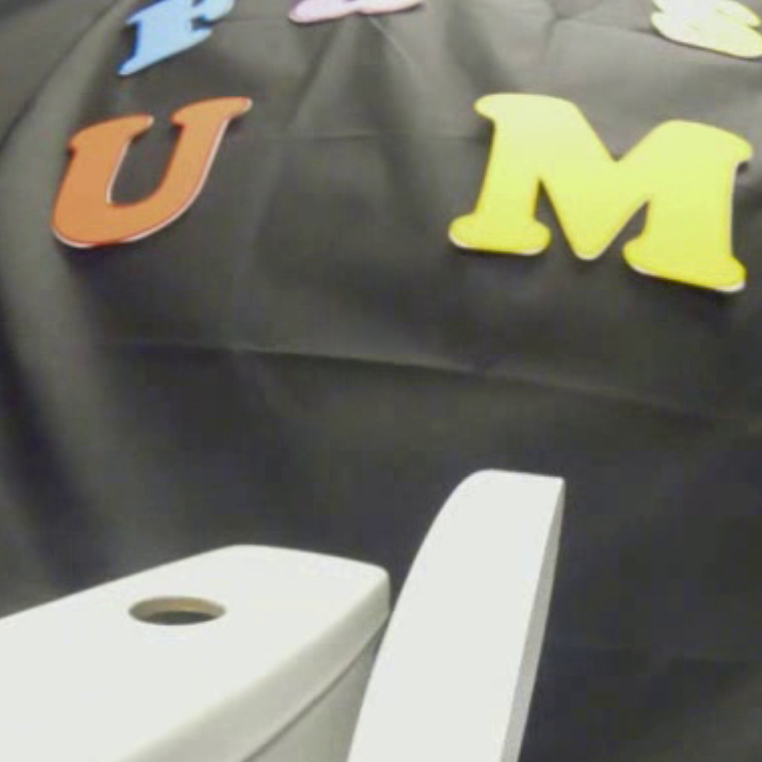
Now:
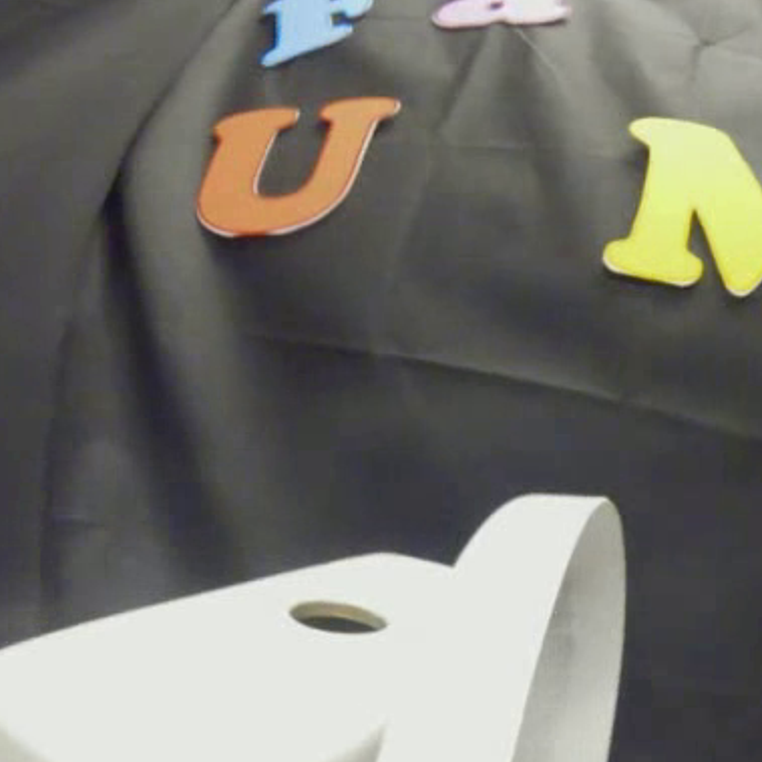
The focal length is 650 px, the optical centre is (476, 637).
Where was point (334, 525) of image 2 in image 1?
[195, 524]
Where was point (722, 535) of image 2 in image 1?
[589, 497]
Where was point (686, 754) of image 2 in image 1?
[584, 717]
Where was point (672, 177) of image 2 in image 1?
[517, 150]
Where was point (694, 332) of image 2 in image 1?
[546, 299]
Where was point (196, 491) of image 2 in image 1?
[65, 505]
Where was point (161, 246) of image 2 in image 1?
[19, 264]
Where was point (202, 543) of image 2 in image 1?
[71, 557]
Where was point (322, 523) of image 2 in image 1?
[184, 524]
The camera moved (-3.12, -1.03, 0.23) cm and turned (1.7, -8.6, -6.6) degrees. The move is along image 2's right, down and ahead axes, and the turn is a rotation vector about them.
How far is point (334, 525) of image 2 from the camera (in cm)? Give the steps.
Match in image 1: (195, 524)
Lens distortion: too large to triangulate
Estimated depth ≈ 98.3 cm
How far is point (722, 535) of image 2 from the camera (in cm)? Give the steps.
Match in image 1: (589, 497)
Lens distortion: too large to triangulate
Estimated depth ≈ 84.5 cm
